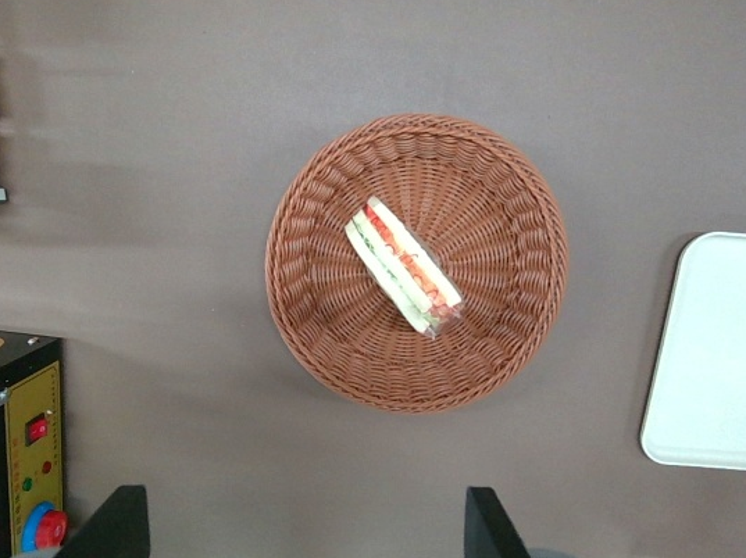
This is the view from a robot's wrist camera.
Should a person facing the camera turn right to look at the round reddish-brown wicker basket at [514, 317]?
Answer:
No.
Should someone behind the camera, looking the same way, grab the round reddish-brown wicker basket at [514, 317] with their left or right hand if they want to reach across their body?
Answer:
Left.
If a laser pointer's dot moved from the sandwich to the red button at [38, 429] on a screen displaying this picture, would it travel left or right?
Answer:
Left.
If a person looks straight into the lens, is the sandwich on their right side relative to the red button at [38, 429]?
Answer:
No.
